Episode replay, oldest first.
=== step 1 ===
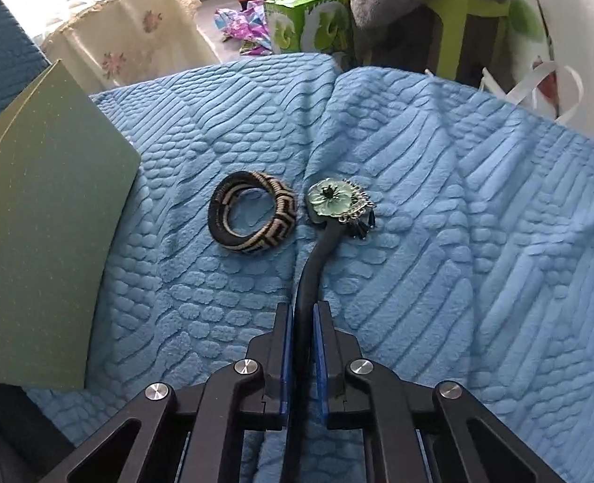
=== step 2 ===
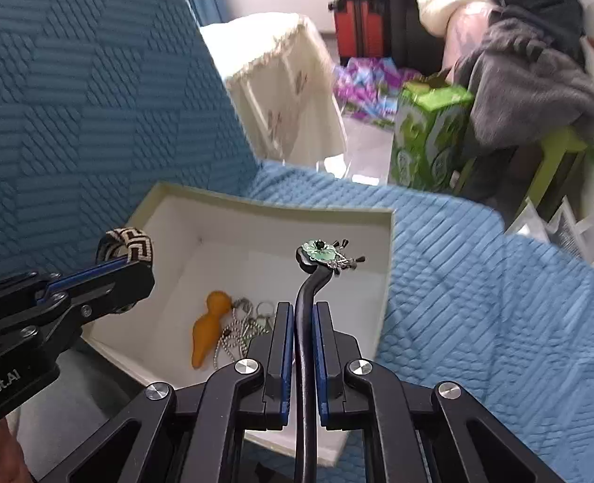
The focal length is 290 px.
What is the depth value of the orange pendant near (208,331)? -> 27.4 centimetres
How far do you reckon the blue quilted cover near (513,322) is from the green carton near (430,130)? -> 51.7 centimetres
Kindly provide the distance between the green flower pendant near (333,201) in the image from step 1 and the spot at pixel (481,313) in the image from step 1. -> 9.6 centimetres
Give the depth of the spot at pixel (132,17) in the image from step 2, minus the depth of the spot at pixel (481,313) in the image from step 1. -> 5.9 centimetres
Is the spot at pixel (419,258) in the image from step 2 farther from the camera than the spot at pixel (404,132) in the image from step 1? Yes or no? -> yes
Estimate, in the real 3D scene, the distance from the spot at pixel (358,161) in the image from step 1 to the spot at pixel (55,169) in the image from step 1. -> 17.8 centimetres
